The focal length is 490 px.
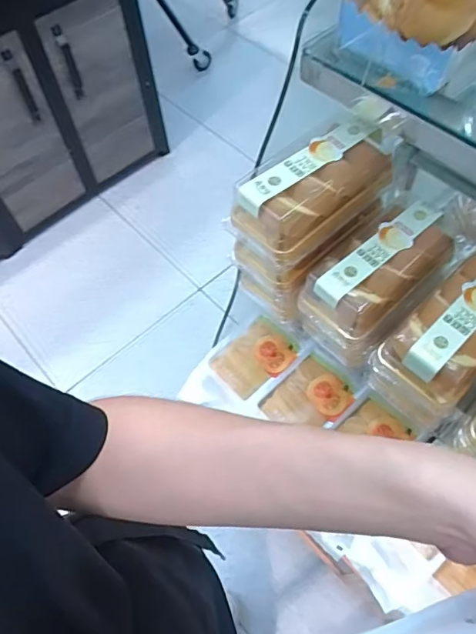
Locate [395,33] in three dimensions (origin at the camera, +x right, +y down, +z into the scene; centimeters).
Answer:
(14.3, -25.8, 44.4)

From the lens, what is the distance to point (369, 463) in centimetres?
24.8

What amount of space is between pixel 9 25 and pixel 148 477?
1451mm

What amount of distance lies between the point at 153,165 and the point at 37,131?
0.691 metres

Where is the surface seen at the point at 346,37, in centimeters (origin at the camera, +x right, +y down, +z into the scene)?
(11.0, -28.2, 49.2)

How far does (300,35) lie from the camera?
51.8cm

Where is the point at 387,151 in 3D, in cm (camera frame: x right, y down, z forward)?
(18.8, -20.8, 61.4)

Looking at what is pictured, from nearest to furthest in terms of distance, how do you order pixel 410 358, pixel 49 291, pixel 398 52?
pixel 398 52 → pixel 410 358 → pixel 49 291

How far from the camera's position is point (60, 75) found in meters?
1.624

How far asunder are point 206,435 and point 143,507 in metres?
0.068

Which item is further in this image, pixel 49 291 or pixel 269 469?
pixel 49 291

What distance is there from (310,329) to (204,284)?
122.2cm

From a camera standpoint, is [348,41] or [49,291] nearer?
[348,41]

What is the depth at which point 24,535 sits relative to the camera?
0.254 metres

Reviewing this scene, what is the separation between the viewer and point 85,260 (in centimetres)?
189.4

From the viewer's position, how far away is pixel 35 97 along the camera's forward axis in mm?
1541

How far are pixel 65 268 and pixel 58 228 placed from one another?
0.258 meters

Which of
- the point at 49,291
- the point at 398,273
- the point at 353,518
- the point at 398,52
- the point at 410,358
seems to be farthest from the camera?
the point at 49,291

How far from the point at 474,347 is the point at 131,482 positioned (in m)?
0.399

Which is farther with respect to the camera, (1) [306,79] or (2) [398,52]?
(1) [306,79]

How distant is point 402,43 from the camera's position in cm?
44.5

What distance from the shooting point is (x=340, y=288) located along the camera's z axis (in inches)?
22.35

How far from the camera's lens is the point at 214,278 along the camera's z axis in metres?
1.892
